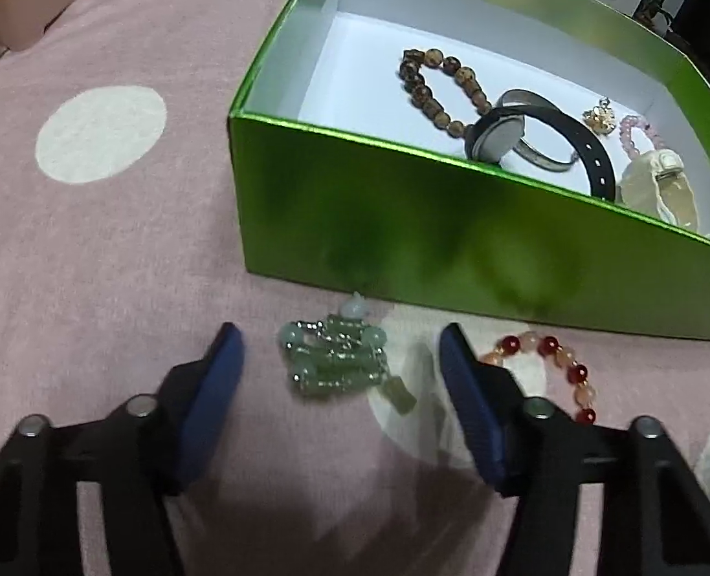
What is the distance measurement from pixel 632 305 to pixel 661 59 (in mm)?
229

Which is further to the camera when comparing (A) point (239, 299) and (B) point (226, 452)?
(A) point (239, 299)

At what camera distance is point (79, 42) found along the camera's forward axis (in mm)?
175

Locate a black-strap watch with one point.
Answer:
(533, 134)

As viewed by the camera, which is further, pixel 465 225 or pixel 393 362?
pixel 393 362

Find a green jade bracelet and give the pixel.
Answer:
(332,360)

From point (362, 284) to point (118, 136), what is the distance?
0.133 metres

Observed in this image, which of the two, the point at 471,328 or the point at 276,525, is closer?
the point at 276,525

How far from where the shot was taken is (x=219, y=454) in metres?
0.112

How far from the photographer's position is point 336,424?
4.85 inches

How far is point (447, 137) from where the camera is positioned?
0.605ft

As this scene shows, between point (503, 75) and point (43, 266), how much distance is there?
0.910 feet

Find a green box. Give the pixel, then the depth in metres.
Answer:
(468, 232), 0.098 metres

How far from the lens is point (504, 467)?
0.071 meters

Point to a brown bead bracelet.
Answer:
(437, 88)

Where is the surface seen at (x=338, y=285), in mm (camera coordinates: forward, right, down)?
(136, -6, -1)

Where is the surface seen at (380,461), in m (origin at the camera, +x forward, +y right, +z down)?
(0.121, 0.008, 0.057)

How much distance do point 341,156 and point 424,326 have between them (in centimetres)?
8.0

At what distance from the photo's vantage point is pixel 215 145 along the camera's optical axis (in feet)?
0.522

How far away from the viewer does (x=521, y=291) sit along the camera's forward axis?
0.125m

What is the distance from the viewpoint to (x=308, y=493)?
0.368 ft
